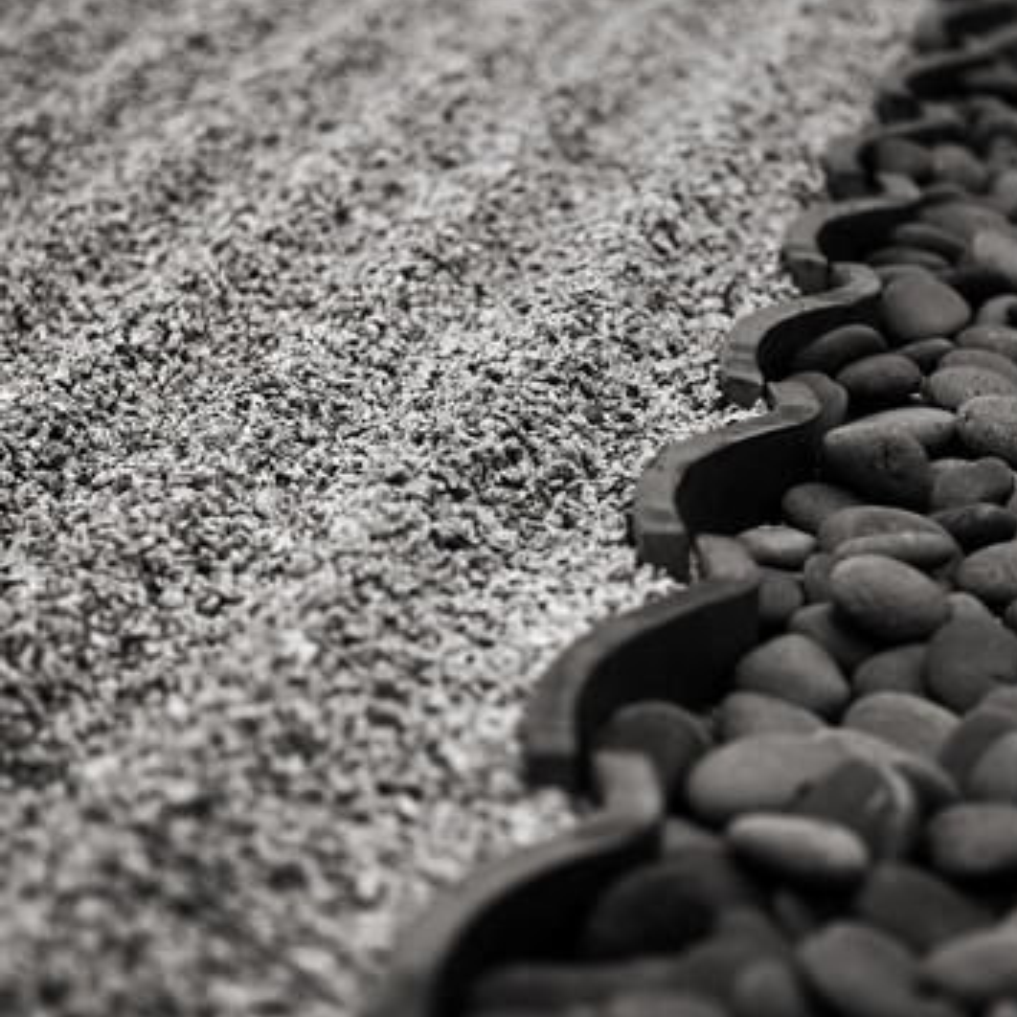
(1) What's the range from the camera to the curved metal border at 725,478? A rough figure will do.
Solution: 1.90 meters
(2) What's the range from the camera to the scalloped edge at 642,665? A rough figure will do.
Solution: 1.70 meters
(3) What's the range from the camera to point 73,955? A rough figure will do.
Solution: 1.47 meters
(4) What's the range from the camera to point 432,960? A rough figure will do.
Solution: 1.46 meters
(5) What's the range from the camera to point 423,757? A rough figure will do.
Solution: 1.63 meters
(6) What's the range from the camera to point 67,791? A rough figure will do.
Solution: 1.60 meters
